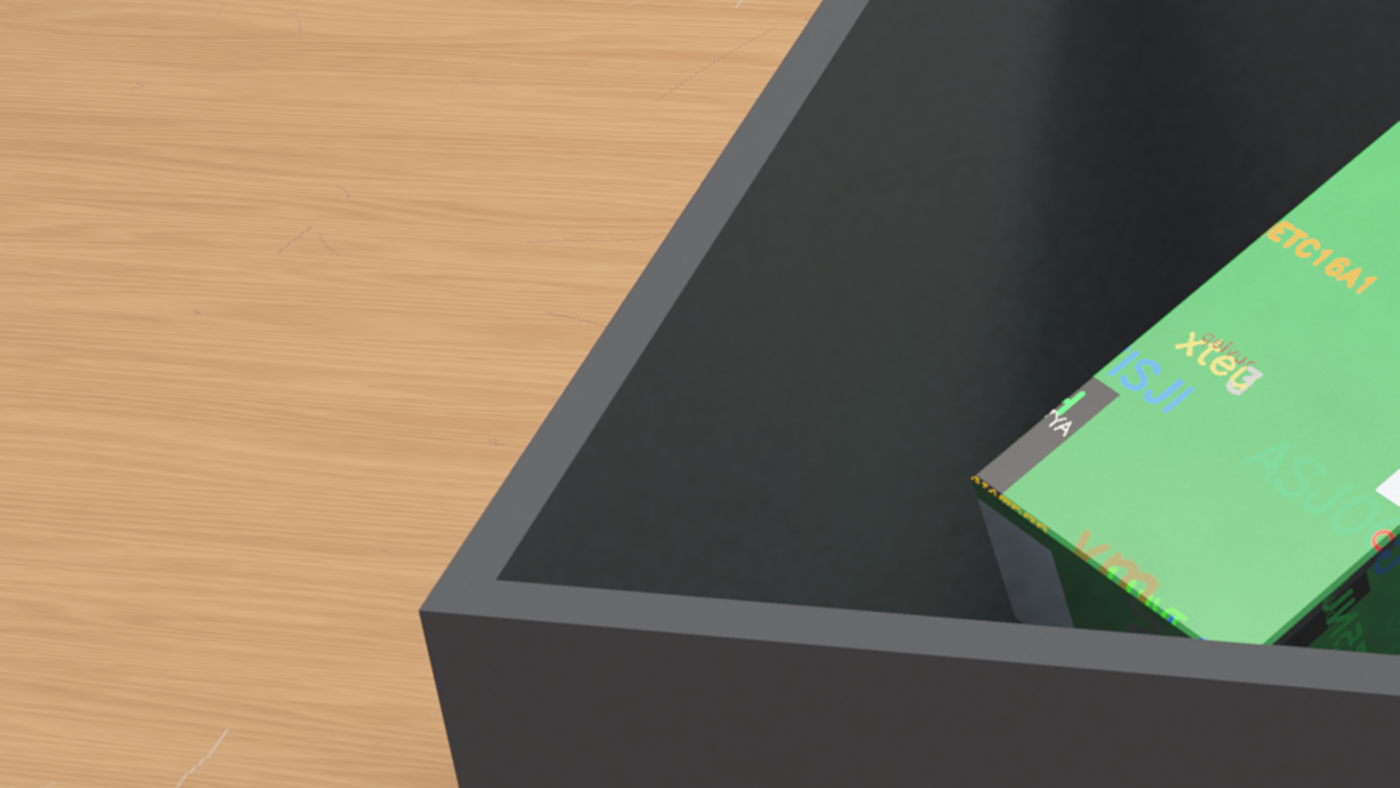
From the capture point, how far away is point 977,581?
0.91 meters

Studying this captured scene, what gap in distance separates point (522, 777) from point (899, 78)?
0.21m

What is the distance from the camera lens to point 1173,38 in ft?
3.29

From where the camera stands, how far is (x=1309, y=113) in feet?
3.29

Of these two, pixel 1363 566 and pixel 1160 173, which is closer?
pixel 1363 566

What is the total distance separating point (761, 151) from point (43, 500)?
40.8 cm

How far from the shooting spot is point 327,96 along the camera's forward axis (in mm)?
1311

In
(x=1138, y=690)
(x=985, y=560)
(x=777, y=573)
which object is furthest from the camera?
(x=985, y=560)

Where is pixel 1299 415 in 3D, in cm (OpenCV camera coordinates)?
(10.8, 0.4, 77.3)

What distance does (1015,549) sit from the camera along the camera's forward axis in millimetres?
790

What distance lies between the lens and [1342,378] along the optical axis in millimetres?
777

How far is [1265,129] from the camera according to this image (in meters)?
1.01

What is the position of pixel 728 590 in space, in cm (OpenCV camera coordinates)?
(0.5, 3.6, 77.5)

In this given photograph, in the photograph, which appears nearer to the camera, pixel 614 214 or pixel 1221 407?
pixel 1221 407

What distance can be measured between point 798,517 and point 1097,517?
65 mm

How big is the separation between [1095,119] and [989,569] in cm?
11.8

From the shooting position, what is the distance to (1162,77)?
101.1cm

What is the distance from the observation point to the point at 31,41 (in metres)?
1.38

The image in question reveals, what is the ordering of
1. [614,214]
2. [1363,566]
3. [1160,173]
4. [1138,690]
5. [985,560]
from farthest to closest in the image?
[614,214], [1160,173], [985,560], [1363,566], [1138,690]

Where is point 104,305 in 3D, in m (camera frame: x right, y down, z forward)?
(-0.170, -0.025, 1.222)

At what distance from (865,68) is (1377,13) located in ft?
0.66

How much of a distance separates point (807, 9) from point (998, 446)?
1.350 feet
